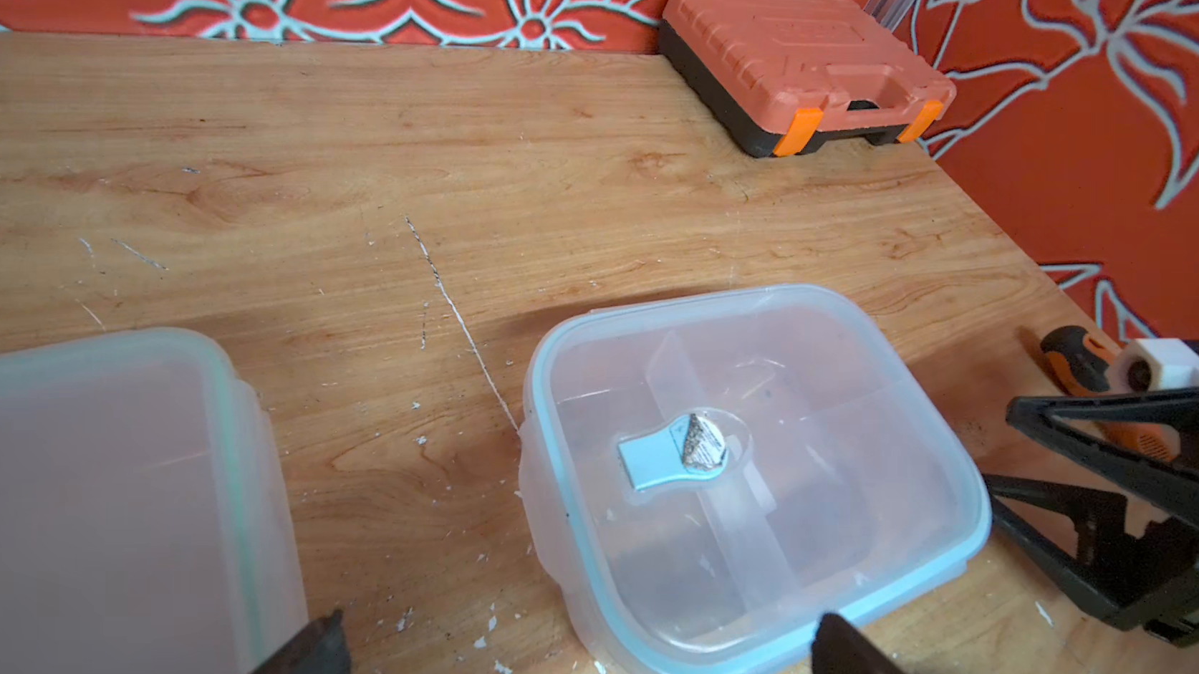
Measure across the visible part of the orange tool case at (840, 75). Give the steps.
Physical span: about 28.4 cm
Edge pixels: (674, 67), (952, 82)
Span in pixels = sqrt((952 - 674)^2 + (82 - 67)^2) = 278 px
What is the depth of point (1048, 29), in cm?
48.2
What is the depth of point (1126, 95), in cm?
44.5
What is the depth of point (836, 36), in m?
0.492
